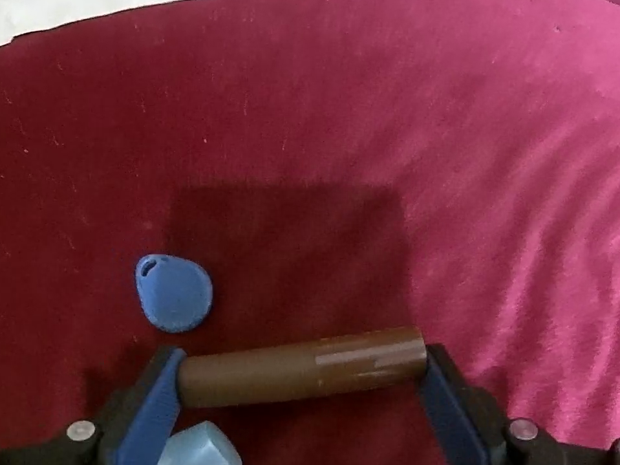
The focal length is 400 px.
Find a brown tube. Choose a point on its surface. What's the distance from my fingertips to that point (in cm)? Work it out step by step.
Where the fingertips would meet: pixel (308, 353), depth: about 12.9 cm
Brown tube: pixel (384, 357), depth: about 10.8 cm
Ahead = object depth - fingertip depth = 10.8 - 12.9 = -2.1 cm
Right of the fingertips: about 2.1 cm
Down from the fingertips: about -0.4 cm
Total distance = sqrt(ahead^2 + right^2 + down^2) = sqrt((-2.1)^2 + 2.1^2 + (-0.4)^2) = 3.0 cm
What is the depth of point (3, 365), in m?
0.130
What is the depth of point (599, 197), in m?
0.161
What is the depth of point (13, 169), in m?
0.166
